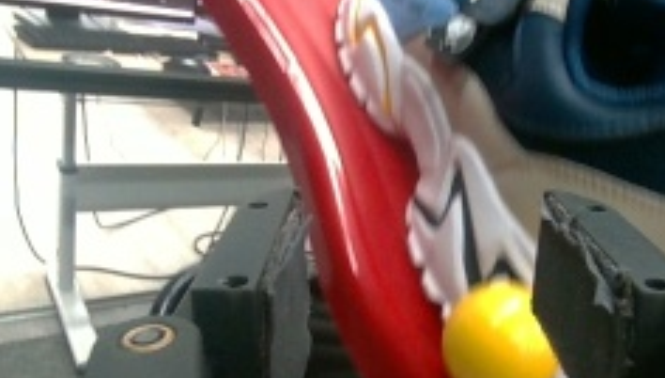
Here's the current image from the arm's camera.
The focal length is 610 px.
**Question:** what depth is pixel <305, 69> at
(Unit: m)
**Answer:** 0.236 m

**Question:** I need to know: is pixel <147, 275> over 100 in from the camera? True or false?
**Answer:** False

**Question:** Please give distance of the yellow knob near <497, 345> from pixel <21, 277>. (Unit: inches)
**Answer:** 76.1 in

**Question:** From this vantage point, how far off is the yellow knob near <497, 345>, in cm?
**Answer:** 14.9 cm

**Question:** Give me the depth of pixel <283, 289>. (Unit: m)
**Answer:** 0.087 m

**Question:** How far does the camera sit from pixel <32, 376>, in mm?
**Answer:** 1464 mm

